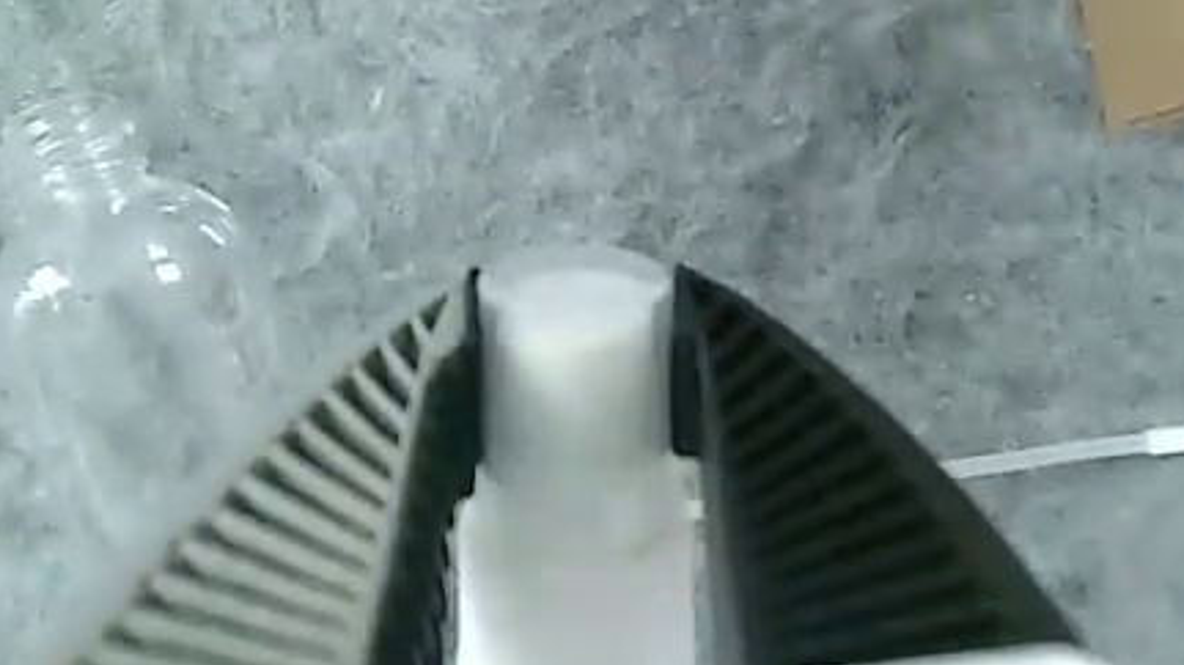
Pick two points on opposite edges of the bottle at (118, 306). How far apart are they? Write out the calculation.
Physical size: about 4.4 cm
Edge pixels: (2, 356), (245, 252)
Apparent size = sqrt((245 - 2)^2 + (356 - 252)^2) = 264 px
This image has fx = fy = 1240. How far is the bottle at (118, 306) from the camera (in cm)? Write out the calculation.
Distance = focal length * physical size / apparent size = 1240 * 4.4 / 264 = 20.7 cm
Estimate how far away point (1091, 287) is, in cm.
21.8
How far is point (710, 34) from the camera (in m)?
0.224
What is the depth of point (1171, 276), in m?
0.219
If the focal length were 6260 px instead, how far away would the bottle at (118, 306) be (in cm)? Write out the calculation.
Distance = focal length * physical size / apparent size = 6260 * 4.4 / 264 = 104.3 cm
